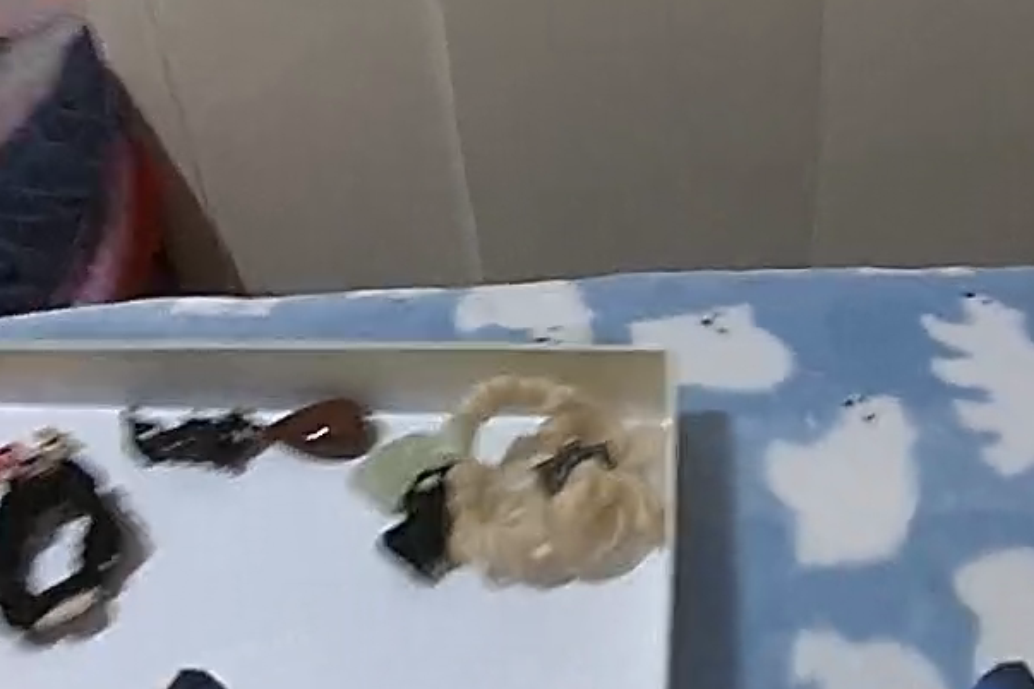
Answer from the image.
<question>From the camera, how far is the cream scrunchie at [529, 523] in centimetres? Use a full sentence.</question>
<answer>From the lens, the cream scrunchie at [529, 523] is about 32.9 cm away.</answer>
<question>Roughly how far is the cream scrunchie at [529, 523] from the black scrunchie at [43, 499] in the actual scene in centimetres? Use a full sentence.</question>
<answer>Between the cream scrunchie at [529, 523] and the black scrunchie at [43, 499], the distance is 18.4 cm.</answer>
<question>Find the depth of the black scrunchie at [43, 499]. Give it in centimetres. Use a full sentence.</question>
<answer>The distance between the camera and the black scrunchie at [43, 499] comes out to 35.0 cm.</answer>
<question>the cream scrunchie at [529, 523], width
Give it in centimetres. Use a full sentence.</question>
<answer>The estimated width of the cream scrunchie at [529, 523] is 7.0 cm.</answer>
